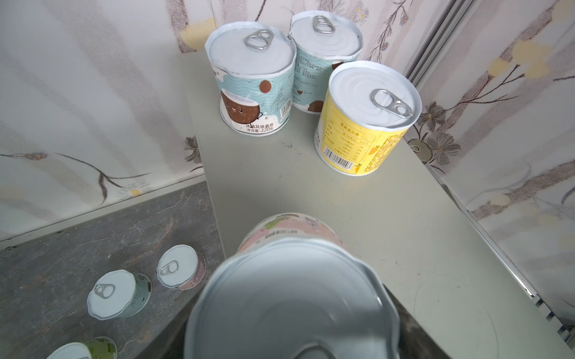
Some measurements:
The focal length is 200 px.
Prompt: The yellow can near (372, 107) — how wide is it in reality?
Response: The breadth of the yellow can near (372, 107) is about 66 mm.

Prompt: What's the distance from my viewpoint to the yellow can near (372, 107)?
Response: The yellow can near (372, 107) is at a depth of 154 mm.

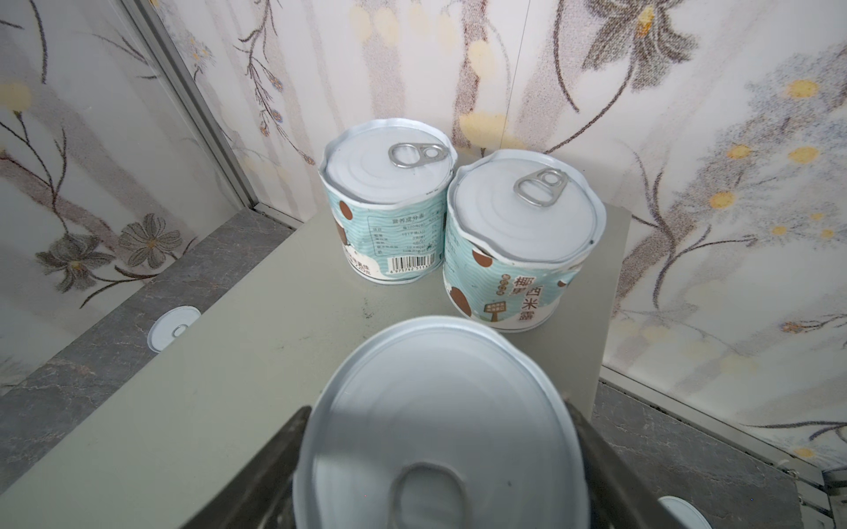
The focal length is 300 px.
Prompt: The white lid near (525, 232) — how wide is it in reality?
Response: The breadth of the white lid near (525, 232) is about 75 mm.

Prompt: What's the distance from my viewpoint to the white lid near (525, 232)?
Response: The white lid near (525, 232) is at a depth of 136 mm.

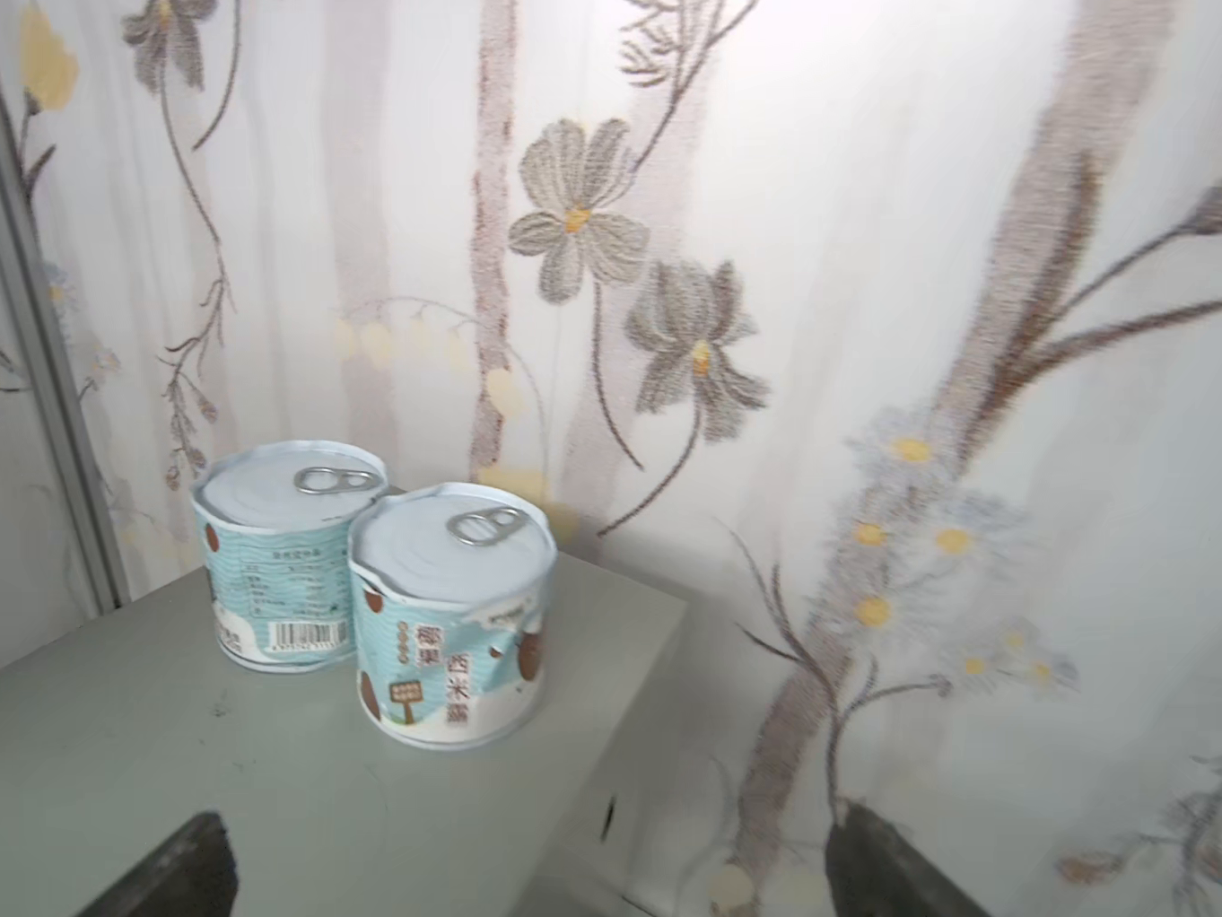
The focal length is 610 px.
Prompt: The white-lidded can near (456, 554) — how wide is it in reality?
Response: The breadth of the white-lidded can near (456, 554) is about 65 mm.

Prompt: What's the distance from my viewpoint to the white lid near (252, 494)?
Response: The white lid near (252, 494) is at a depth of 238 mm.

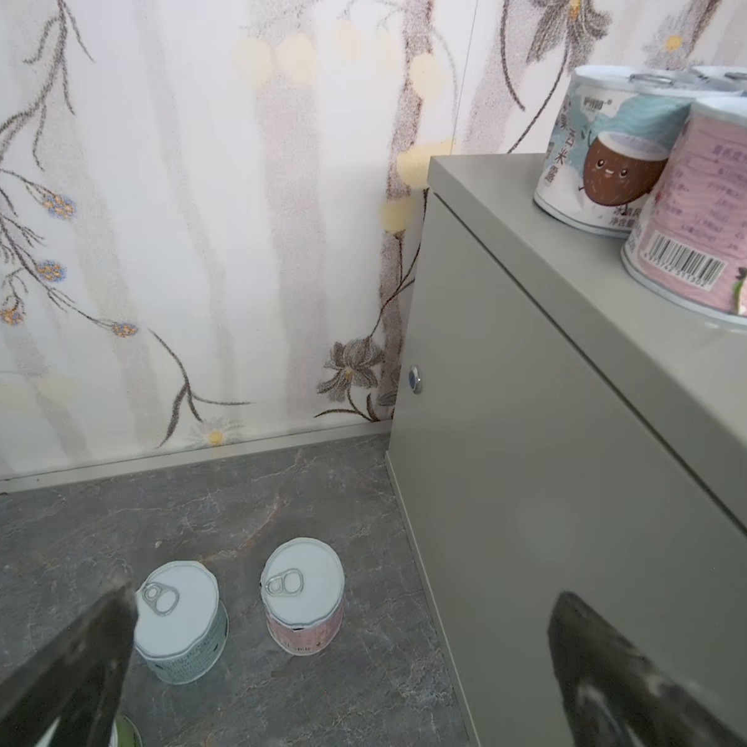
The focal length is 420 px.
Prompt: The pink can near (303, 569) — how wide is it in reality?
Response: The breadth of the pink can near (303, 569) is about 71 mm.

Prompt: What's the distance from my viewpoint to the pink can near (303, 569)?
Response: The pink can near (303, 569) is at a depth of 381 mm.

